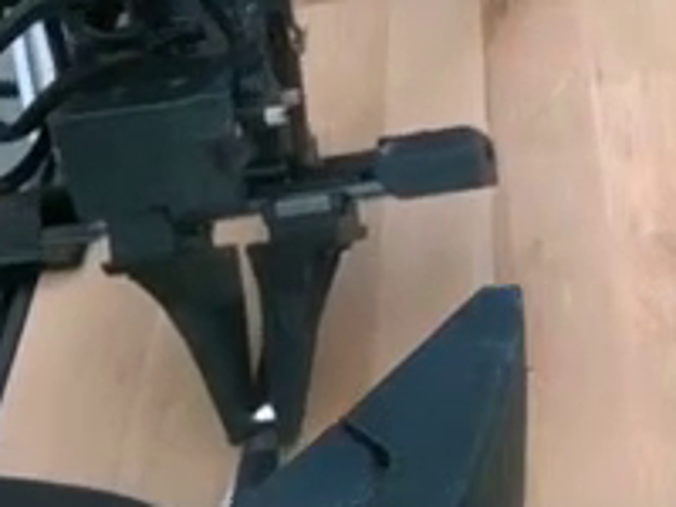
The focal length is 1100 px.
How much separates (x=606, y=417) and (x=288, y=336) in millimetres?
111

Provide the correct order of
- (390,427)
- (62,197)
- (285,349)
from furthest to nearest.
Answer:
(62,197)
(285,349)
(390,427)

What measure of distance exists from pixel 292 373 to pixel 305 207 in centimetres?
6.1

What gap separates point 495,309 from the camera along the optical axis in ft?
0.323

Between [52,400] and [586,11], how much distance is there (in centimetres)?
28.1

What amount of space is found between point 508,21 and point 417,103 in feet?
0.206

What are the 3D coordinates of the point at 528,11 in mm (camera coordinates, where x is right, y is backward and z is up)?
(91, -505, 114)

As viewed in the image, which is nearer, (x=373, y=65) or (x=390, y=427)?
(x=390, y=427)

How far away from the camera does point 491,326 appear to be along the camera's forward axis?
3.70 inches

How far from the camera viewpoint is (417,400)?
79 millimetres

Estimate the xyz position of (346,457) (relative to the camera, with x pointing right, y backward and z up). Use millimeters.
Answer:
(1, -72, -13)

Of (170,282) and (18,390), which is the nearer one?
(170,282)

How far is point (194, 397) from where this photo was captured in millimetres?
427

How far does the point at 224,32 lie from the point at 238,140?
0.114 ft

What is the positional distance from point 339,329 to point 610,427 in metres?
0.113

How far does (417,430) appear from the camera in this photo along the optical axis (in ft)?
0.244

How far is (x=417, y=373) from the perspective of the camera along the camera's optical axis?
0.278ft

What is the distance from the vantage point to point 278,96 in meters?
0.364

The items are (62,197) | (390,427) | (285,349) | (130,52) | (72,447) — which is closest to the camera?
(390,427)

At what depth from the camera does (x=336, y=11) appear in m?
0.549

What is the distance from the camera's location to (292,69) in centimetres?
37.4

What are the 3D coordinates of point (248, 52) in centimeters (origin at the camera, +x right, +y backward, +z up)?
(-2.7, -35.6, 6.5)

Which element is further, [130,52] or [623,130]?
[623,130]
